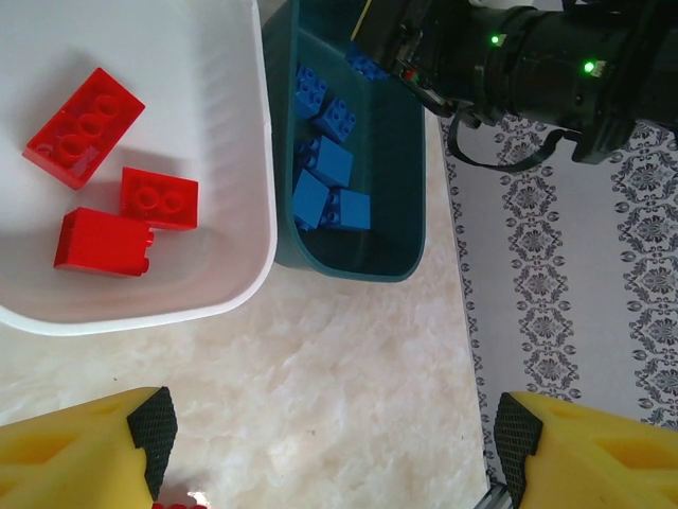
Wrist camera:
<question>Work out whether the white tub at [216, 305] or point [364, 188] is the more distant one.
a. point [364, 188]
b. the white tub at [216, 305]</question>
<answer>a. point [364, 188]</answer>
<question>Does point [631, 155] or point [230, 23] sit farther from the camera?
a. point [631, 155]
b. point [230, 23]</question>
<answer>a. point [631, 155]</answer>
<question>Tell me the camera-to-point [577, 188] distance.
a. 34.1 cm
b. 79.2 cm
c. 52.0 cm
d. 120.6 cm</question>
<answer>c. 52.0 cm</answer>
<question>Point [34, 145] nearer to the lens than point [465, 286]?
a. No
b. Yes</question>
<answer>b. Yes</answer>
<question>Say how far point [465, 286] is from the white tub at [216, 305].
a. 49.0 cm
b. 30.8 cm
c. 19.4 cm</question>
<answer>a. 49.0 cm</answer>
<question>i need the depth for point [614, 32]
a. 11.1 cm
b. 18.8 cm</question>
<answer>b. 18.8 cm</answer>
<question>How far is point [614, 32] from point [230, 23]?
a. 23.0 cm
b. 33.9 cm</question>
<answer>a. 23.0 cm</answer>
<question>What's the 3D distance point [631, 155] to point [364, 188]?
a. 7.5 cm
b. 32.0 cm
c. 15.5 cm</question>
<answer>b. 32.0 cm</answer>
